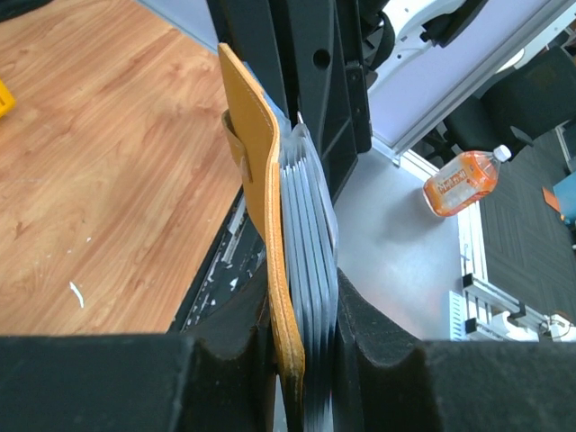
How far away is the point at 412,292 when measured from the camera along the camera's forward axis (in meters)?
0.729

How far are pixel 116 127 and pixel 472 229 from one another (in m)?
0.821

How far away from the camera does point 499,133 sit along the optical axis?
89.99 inches

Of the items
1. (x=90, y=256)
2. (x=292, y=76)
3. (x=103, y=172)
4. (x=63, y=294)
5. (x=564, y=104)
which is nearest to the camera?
(x=292, y=76)

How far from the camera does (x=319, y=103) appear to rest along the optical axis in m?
0.169

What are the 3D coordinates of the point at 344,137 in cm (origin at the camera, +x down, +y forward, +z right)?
(-4.2, 20.7, 3.0)

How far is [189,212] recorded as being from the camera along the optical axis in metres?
0.581

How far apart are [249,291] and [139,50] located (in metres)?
0.709

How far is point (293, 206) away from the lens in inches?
4.25

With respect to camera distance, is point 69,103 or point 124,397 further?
point 69,103

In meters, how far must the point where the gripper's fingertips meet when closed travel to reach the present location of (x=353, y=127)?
0.096

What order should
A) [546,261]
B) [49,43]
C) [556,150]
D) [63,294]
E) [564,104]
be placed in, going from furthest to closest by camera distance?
[556,150]
[546,261]
[564,104]
[49,43]
[63,294]

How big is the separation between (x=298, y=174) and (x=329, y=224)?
17mm

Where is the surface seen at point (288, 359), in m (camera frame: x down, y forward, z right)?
(0.033, 0.089, 0.000)

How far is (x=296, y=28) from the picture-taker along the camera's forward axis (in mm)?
163

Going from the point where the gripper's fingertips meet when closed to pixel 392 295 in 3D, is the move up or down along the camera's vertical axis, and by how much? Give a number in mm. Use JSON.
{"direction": "down", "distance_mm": 126}

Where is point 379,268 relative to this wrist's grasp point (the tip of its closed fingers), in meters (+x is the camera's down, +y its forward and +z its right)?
(0.078, 0.568, 0.164)

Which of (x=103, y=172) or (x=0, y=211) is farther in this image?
(x=103, y=172)

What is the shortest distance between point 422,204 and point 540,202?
10.428 ft

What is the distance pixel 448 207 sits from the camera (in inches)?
34.07

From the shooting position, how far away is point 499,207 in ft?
9.618

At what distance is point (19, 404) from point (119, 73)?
711 millimetres

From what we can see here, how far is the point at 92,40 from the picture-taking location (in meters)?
0.657

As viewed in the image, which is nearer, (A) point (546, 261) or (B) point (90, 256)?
(B) point (90, 256)

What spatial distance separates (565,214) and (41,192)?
4139 millimetres

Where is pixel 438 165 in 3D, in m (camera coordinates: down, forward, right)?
(-0.333, 2.501, 0.992)

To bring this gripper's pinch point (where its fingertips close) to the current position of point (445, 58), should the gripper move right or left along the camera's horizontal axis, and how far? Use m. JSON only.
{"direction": "right", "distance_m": 0.311}
